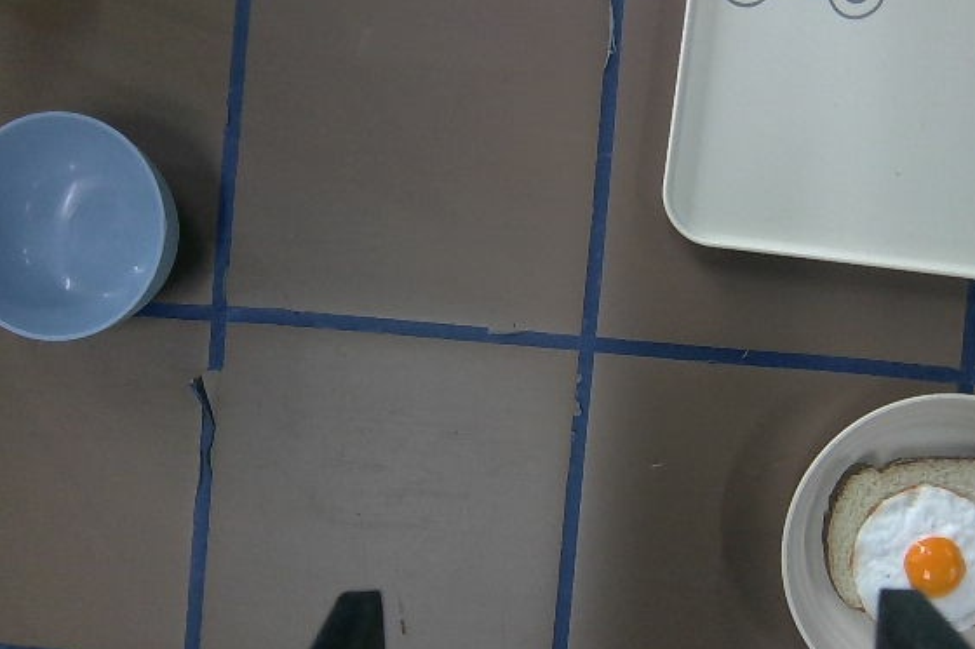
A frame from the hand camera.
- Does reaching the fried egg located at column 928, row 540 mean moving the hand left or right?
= right
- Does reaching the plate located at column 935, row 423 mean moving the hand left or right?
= right
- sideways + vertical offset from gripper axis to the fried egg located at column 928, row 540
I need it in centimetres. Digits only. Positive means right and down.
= [20.6, 11.0]
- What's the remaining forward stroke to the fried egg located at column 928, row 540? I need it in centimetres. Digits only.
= 31.4
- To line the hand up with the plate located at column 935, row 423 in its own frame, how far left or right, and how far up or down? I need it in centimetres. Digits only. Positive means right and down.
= [21.7, 4.4]
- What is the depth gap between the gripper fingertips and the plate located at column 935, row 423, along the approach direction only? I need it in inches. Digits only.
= 13.3
